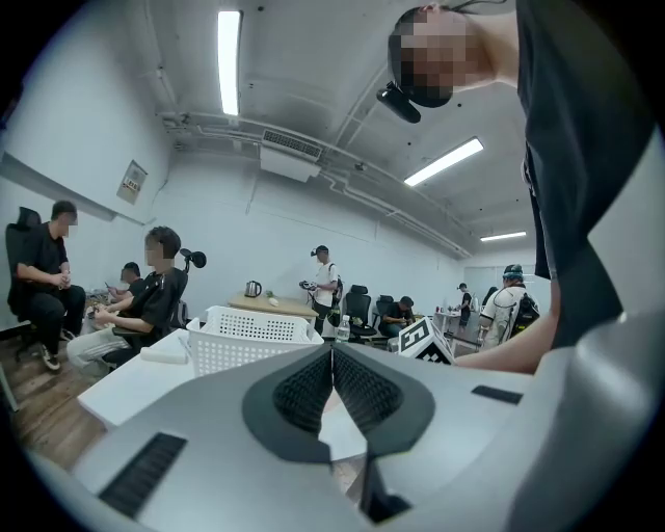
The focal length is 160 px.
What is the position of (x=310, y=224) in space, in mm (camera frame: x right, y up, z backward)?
(-414, 796, -2946)

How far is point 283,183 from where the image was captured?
9.106 ft

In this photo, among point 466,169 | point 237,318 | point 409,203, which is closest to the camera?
point 237,318

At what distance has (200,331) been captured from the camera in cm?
28.2

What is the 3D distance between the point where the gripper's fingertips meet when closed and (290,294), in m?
2.821

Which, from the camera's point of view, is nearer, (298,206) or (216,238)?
(216,238)

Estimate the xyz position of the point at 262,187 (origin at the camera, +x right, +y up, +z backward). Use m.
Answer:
(-1.304, 1.485, -2.632)

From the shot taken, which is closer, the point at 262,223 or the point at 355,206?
the point at 262,223

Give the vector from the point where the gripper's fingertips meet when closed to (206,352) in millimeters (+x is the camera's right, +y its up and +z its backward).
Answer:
(-306, -153, -175)

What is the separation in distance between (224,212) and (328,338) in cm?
304.1

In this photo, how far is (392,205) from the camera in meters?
3.099

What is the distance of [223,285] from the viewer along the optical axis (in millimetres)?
2375

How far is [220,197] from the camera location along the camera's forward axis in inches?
92.61

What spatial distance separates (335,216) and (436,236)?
2.839 m

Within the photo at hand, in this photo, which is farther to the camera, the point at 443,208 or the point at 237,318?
the point at 443,208

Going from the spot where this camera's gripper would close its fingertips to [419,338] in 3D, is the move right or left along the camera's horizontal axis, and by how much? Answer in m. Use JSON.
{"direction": "right", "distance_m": 0.124}

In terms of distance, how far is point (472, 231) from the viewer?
3279 millimetres

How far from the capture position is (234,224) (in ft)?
8.058

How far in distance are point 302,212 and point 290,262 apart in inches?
39.13

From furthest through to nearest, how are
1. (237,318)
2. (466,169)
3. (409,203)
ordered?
1. (409,203)
2. (466,169)
3. (237,318)

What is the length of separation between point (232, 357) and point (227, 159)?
355.1 centimetres

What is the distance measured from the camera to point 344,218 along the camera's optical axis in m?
3.206

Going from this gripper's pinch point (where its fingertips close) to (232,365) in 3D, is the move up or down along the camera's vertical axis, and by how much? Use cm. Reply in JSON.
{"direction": "down", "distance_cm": 19.2}

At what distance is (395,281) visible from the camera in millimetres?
3632

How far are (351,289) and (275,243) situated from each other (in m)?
1.725

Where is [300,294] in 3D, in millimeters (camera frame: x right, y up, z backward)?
(-572, -529, -2850)

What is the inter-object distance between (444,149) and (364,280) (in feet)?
9.883
